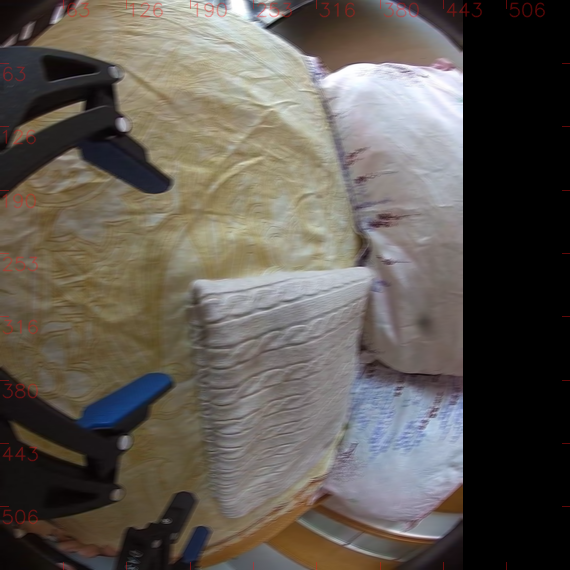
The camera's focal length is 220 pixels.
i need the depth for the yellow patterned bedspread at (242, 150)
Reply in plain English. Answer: The picture puts the yellow patterned bedspread at (242, 150) at a depth of 0.152 metres.
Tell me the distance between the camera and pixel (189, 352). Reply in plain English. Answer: The distance between the camera and pixel (189, 352) comes out to 0.134 metres.
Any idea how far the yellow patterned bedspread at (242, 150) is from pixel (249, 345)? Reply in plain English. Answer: Measured in 3D, the distance from the yellow patterned bedspread at (242, 150) to pixel (249, 345) is 0.144 metres.
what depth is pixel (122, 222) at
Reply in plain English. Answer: From where the picture was taken, pixel (122, 222) is about 0.107 metres away.
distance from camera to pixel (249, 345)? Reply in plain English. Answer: From the look of it, pixel (249, 345) is 0.119 metres from the camera.
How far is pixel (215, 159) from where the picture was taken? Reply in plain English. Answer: Pixel (215, 159) appears at a camera distance of 0.139 metres.
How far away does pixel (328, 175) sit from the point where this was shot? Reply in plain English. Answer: Looking through the camera, pixel (328, 175) is about 0.229 metres away.
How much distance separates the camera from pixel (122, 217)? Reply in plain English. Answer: From the viewpoint of this photo, pixel (122, 217) is 0.107 metres away.
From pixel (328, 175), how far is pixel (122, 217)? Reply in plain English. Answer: Pixel (328, 175) and pixel (122, 217) sit about 0.241 metres from each other.
